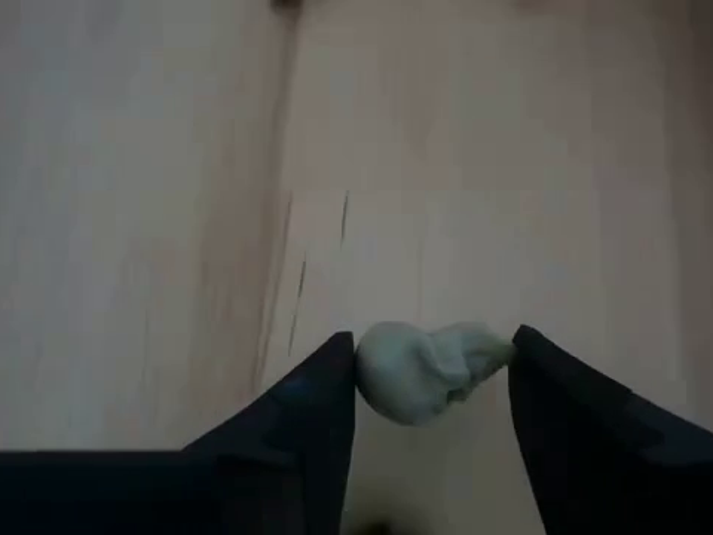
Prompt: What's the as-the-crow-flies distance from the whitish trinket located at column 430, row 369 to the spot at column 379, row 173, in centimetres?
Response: 6.9 cm

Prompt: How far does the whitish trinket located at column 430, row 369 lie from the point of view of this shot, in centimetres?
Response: 9.5 cm

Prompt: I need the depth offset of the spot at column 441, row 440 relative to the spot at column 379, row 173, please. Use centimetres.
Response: -2.4 cm

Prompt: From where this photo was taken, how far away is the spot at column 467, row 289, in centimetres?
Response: 13.1 cm

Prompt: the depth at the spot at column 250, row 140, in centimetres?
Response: 15.2 cm

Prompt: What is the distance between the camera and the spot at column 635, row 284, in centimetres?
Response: 12.5 cm

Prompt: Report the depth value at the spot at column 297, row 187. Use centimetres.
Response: 14.6 cm

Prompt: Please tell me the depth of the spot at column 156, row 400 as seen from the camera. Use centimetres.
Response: 13.3 cm

